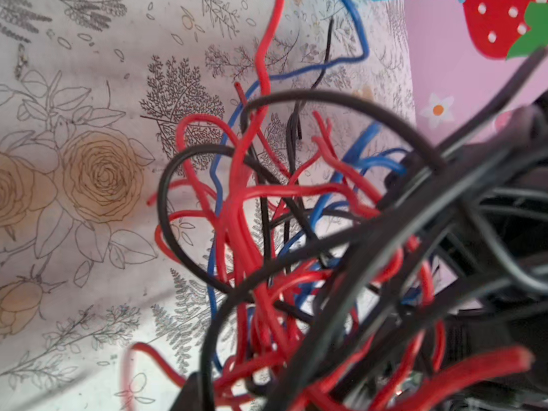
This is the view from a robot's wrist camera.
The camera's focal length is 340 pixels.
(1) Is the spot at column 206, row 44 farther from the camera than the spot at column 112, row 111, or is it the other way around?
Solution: The spot at column 206, row 44 lies farther out.
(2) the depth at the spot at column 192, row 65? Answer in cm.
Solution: It's about 19.0 centimeters away.
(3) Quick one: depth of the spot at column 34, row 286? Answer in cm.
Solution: I'd estimate 12.3 centimeters.
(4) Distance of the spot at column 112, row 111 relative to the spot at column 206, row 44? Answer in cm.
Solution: Best guess: 7.9 centimeters.
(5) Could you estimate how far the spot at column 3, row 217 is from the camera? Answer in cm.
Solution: Close to 11.5 centimeters.
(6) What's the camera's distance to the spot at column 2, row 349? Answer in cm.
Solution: Maybe 11.4 centimeters.
